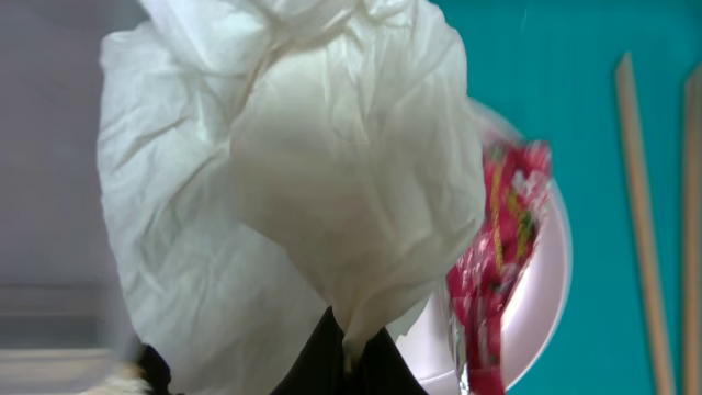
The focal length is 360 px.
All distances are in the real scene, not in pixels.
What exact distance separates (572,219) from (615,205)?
0.088 feet

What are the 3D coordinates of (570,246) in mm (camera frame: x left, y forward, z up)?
(-128, 207, -28)

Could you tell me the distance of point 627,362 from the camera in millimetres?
209

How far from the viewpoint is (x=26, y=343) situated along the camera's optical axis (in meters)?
0.20

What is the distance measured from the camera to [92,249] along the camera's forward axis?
0.665ft

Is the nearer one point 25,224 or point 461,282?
point 461,282

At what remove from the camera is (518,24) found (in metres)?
0.20

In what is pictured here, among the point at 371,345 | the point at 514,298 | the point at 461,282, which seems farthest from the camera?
the point at 514,298

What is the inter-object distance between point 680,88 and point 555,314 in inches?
5.88

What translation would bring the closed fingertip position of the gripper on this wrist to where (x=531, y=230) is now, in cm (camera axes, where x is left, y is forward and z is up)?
(-9.4, 8.9, 1.7)

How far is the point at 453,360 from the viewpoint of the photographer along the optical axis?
0.640ft

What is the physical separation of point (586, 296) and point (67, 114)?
0.33 metres

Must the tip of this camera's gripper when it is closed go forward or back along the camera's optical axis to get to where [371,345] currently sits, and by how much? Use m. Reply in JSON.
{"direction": "back", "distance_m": 0.024}

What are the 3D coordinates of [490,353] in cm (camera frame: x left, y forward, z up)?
(-7.0, 17.7, -7.8)

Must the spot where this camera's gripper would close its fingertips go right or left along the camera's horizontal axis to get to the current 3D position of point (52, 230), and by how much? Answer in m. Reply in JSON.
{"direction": "left", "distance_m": 0.173}

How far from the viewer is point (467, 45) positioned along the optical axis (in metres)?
0.20

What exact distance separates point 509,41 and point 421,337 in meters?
0.18

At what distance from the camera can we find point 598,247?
0.681 feet

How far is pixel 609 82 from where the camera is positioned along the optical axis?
0.20 meters

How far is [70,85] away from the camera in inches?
8.16

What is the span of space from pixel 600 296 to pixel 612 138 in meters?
0.09

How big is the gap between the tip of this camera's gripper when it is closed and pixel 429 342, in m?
0.13

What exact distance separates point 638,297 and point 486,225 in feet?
0.37

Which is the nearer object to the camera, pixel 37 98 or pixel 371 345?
pixel 371 345

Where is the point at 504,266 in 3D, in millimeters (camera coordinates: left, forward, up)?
(-78, 182, -35)

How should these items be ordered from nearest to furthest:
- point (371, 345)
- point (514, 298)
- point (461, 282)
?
point (371, 345)
point (461, 282)
point (514, 298)
